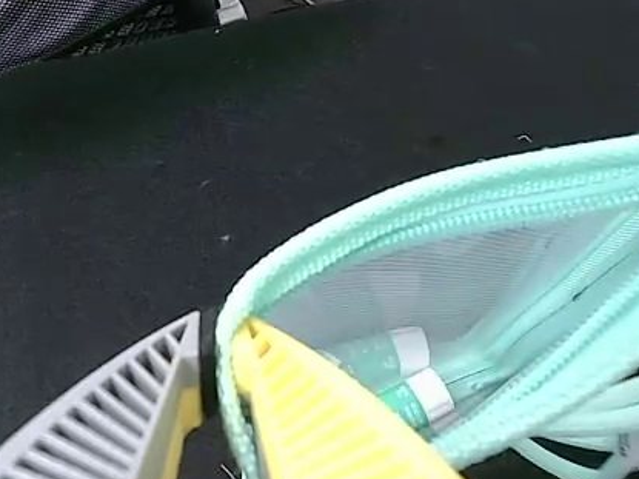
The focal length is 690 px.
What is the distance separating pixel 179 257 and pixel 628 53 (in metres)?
0.29

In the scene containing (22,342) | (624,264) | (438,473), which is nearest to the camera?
(438,473)

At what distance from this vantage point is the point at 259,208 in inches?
15.41

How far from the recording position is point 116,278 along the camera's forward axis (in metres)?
0.38

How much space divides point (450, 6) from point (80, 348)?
1.040ft

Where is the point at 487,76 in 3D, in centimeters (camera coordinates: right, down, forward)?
(10.0, -9.7, 43.0)

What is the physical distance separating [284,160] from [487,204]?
265 mm

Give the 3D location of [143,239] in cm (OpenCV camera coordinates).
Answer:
(-10.0, 0.0, 39.1)

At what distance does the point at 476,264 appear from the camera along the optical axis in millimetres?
177

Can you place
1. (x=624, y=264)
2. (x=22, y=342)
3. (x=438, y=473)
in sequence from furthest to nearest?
(x=22, y=342)
(x=624, y=264)
(x=438, y=473)

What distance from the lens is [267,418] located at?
0.11 m

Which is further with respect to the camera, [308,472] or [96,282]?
[96,282]

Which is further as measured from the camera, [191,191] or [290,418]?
[191,191]

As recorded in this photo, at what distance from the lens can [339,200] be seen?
1.281 ft

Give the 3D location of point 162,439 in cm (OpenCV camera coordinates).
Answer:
(-2.6, 3.3, 11.2)

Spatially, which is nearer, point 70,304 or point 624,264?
point 624,264

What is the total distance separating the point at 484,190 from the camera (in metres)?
0.15

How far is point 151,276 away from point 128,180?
7.5 cm

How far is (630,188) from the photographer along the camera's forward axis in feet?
0.53

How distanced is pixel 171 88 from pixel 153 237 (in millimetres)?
122

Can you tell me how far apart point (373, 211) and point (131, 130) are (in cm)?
33.4

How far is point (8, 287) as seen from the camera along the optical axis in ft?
1.28

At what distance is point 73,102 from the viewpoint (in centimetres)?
47.2
